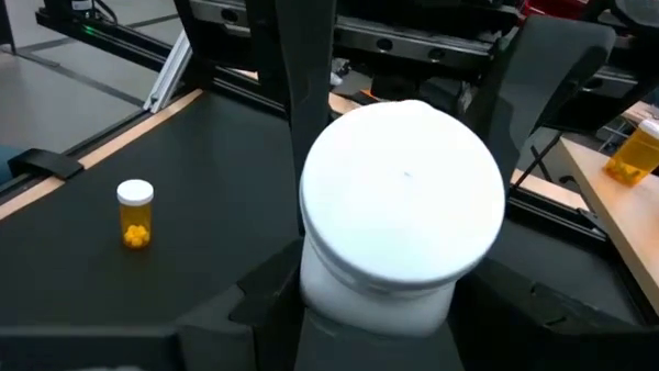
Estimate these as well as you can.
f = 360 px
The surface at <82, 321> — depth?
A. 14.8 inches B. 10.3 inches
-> B.
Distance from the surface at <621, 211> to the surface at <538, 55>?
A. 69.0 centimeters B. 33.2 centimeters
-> B.
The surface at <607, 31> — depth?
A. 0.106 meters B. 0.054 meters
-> A.
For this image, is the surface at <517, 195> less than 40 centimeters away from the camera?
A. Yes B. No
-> B.
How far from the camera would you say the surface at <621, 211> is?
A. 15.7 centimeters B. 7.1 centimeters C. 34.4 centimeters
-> C.
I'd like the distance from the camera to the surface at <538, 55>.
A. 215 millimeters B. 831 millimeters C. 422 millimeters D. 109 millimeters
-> D.
